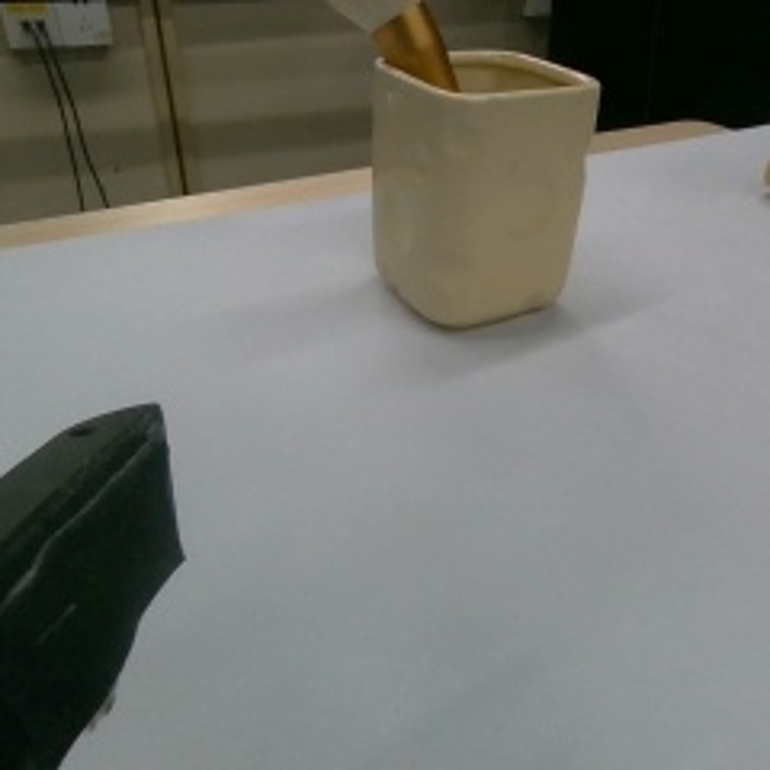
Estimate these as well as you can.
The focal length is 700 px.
- Can you estimate how wide the beige cup actually is?
A. 0.096 m
B. 0.024 m
C. 0.194 m
D. 0.048 m
- A
- In this picture, how far from the camera is the beige cup?
A. 0.286 m
B. 0.176 m
- A
